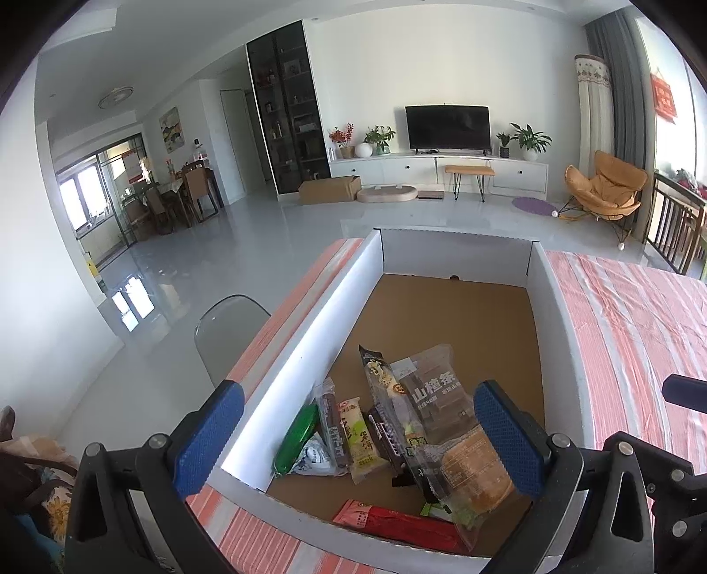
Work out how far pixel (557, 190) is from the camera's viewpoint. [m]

Close to 2.102 m.

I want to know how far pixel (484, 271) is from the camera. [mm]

448 mm.

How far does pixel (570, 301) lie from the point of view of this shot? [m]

About 0.386 m from the camera.

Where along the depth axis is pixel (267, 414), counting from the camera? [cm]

Roughly 23.4 cm.

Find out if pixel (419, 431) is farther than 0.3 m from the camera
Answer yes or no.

No.

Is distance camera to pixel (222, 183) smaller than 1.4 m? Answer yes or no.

No.

